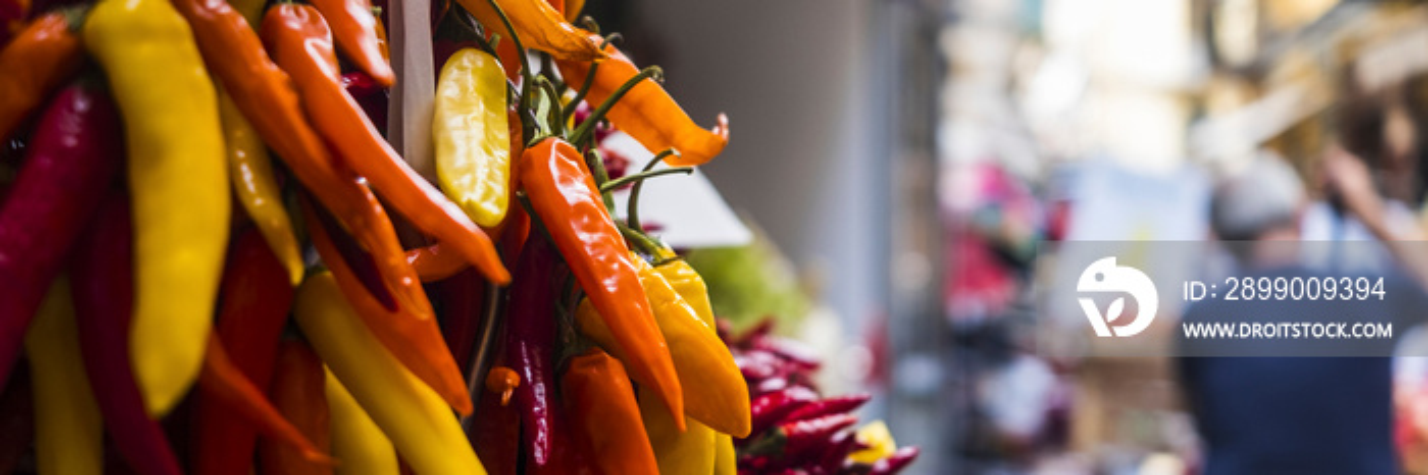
Given the red chili pepper near 253,400 and the dark red chili pepper near 829,406, return the one farther from the camera. Reply in plain English.
The dark red chili pepper is the more distant one.
Okay, the green pepper stem near 610,102 versus the yellow chili pepper near 258,186: which one's closer to the camera? Reply in plain English.
The yellow chili pepper is nearer.
What is the distance between the camera and the chili pepper near 598,259 in millimetres? No need to be exact. Reply in plain English.
The camera is 610 millimeters from the chili pepper near 598,259.
What distance separates the surface at 329,135 from the camera in millimetres? No need to be exact. Reply in plain English.
The depth is 558 millimeters.
Give me the range from the camera to the surface at 103,308. Give it in millimetres. No need to be exact. Reply in plain English.
The camera is 536 millimeters from the surface at 103,308.
